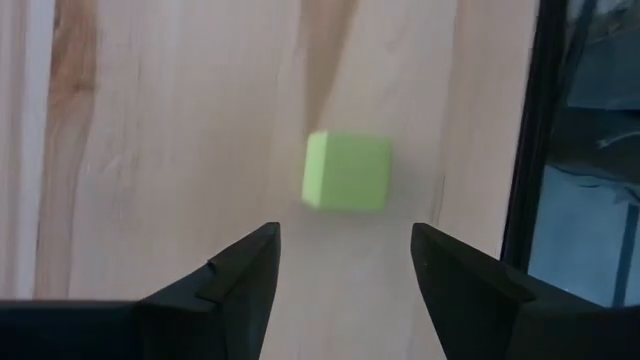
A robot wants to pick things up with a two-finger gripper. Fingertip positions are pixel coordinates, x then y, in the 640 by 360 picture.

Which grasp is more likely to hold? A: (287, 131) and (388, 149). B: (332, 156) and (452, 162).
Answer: A

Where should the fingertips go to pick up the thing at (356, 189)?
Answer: [[262, 117], [398, 213]]

